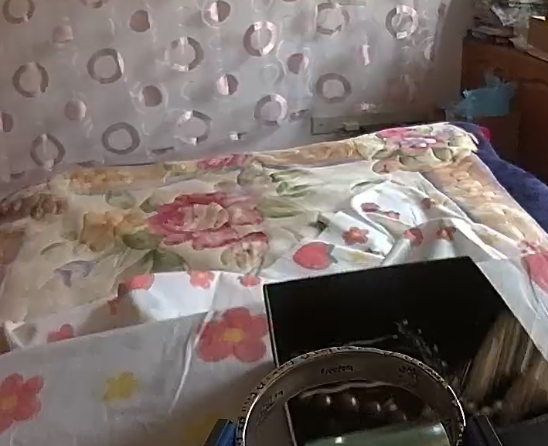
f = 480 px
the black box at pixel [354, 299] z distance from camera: 0.3 meters
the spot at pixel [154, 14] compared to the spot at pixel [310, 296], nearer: the spot at pixel [310, 296]
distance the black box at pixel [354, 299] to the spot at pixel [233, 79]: 1.8 meters
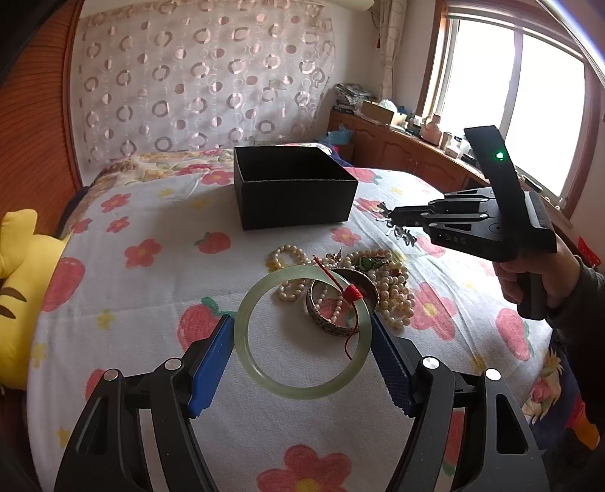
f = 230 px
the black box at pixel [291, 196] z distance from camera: 0.2 meters
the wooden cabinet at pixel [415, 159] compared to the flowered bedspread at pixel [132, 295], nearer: the flowered bedspread
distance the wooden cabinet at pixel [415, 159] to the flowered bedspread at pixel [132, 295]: 1.7 meters
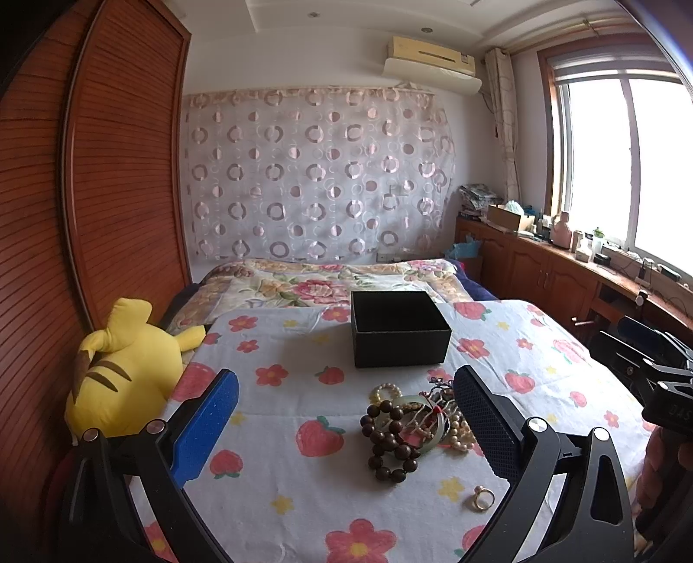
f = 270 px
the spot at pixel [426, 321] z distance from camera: 0.4 meters
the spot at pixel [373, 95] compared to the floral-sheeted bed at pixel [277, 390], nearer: the floral-sheeted bed at pixel [277, 390]
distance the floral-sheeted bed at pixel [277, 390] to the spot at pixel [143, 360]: 0.4 meters
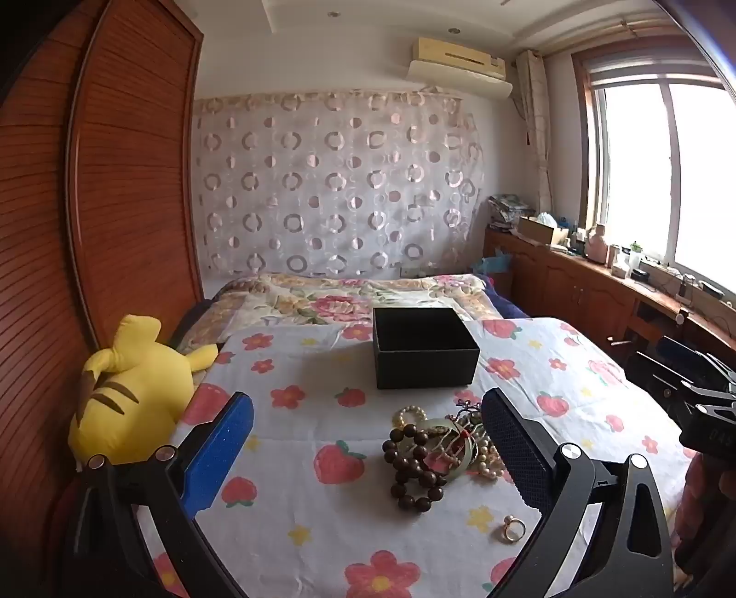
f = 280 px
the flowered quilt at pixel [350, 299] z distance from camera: 1.3 meters
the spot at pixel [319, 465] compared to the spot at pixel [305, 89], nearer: the spot at pixel [319, 465]
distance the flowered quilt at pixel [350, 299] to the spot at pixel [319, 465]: 1.1 meters
